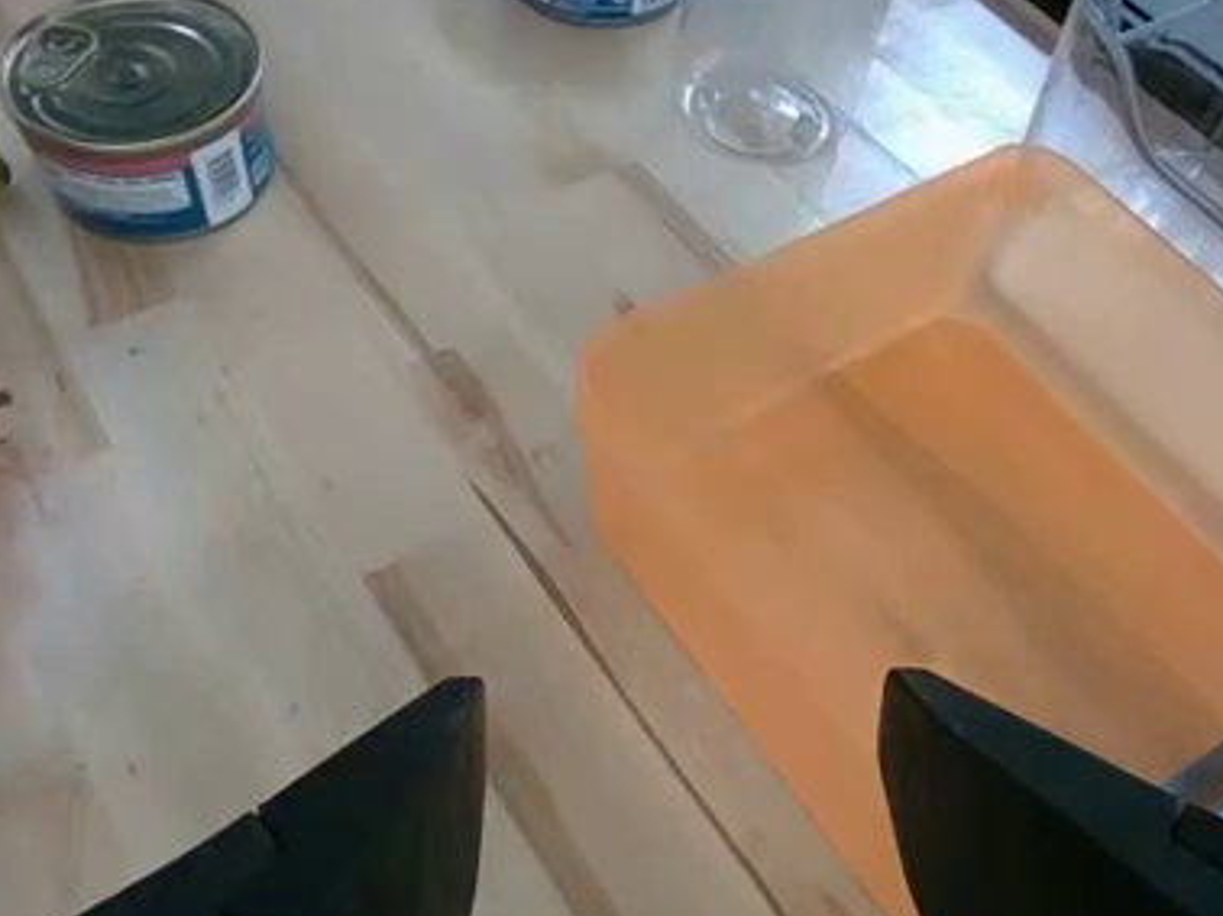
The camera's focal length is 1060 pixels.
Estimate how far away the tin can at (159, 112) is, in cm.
33.7
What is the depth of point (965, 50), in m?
0.469
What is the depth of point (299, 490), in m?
0.322
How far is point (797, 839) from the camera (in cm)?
28.1
